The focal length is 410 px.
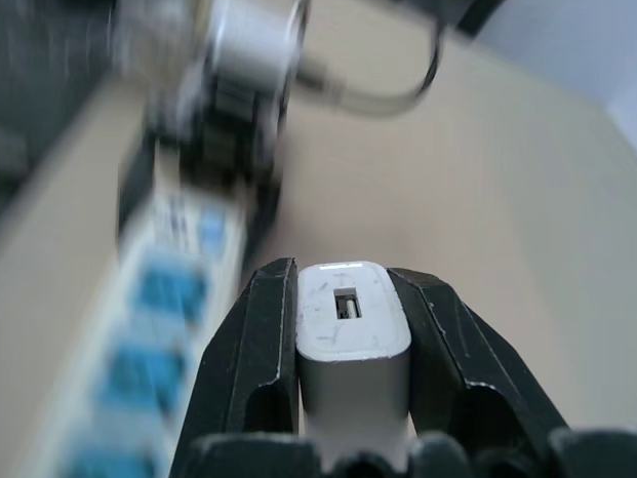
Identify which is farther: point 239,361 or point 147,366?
point 147,366

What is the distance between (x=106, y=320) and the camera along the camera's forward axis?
17.6cm

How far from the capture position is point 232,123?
0.221 meters

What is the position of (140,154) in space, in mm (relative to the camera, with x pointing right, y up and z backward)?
(-101, 48, -227)

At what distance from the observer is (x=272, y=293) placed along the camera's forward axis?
7.5cm

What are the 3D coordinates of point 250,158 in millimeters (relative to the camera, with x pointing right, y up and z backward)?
(-40, 48, -242)

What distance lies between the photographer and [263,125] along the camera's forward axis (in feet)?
0.740

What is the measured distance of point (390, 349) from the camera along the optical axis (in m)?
0.072

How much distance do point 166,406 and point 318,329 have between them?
0.119 m

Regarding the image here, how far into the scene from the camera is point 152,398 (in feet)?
0.537

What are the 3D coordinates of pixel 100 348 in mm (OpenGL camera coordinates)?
(-92, -46, -168)

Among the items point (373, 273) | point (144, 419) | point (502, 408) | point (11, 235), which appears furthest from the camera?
point (11, 235)

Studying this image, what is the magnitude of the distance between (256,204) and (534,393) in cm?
21.0

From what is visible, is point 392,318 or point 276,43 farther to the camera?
point 276,43

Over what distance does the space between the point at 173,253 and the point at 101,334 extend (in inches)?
2.07

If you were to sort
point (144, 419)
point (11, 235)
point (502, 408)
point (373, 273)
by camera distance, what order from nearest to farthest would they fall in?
point (502, 408)
point (373, 273)
point (144, 419)
point (11, 235)

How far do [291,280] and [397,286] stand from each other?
23mm

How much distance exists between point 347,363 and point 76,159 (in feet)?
0.873

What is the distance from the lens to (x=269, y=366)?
0.198 ft

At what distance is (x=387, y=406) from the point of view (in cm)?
7.7

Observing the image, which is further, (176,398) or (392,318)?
(176,398)

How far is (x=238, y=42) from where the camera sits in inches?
7.38

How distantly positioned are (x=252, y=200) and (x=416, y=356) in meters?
0.194
